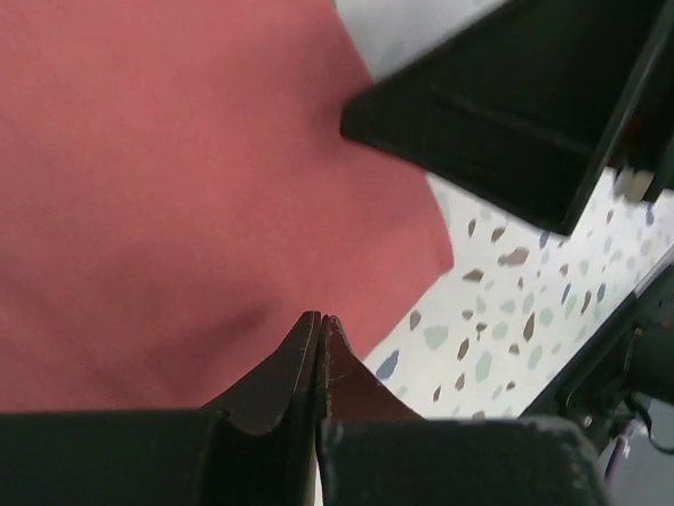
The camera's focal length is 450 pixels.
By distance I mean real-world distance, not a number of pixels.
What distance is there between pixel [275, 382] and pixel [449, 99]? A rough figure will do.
9 centimeters
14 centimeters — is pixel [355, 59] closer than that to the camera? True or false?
False
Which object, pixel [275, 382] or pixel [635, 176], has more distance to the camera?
Pixel [635, 176]
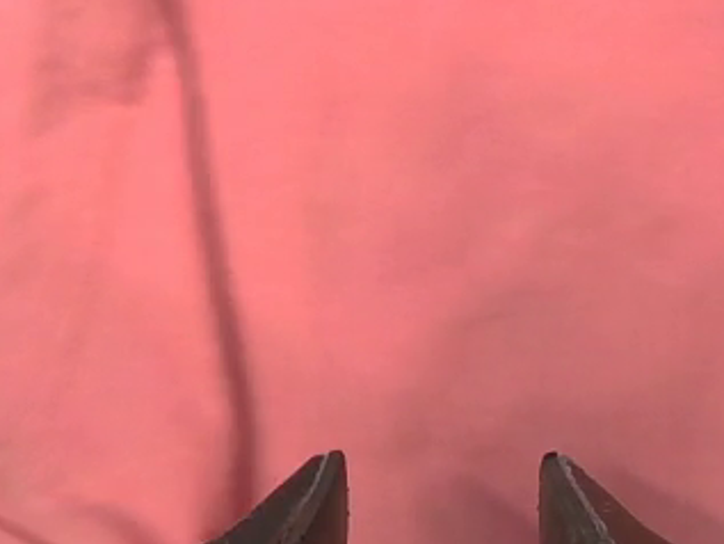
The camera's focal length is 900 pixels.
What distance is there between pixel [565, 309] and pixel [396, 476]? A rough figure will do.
5 centimeters
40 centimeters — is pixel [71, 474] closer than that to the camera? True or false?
True
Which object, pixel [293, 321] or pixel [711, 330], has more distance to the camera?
Pixel [293, 321]
